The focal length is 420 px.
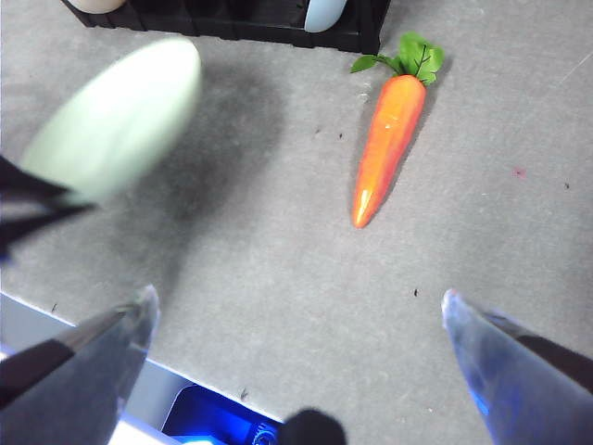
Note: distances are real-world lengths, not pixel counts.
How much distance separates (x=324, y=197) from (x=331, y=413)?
18.1cm

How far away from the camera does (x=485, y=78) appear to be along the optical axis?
1.268 feet

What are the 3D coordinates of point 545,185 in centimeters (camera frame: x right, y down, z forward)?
(19.6, -2.9, 34.1)

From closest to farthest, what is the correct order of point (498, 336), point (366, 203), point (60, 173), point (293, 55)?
point (498, 336)
point (366, 203)
point (60, 173)
point (293, 55)

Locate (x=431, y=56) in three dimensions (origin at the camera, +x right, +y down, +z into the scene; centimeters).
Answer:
(11.3, -14.7, 37.4)

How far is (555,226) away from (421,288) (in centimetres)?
11.4

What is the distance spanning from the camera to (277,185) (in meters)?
0.40

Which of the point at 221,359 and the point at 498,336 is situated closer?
the point at 498,336

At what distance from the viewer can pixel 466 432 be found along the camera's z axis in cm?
29.7

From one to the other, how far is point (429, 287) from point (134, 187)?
1.018 ft

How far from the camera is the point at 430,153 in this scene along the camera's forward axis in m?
0.38

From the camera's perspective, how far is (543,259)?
12.72 inches

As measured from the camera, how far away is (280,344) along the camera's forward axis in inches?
13.76

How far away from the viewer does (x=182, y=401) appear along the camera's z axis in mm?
968

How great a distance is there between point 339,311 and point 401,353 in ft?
0.19

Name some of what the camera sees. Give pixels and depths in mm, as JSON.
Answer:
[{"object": "carrot", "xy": [387, 149], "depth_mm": 355}]

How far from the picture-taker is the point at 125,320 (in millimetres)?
108

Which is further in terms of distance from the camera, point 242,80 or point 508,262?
point 242,80
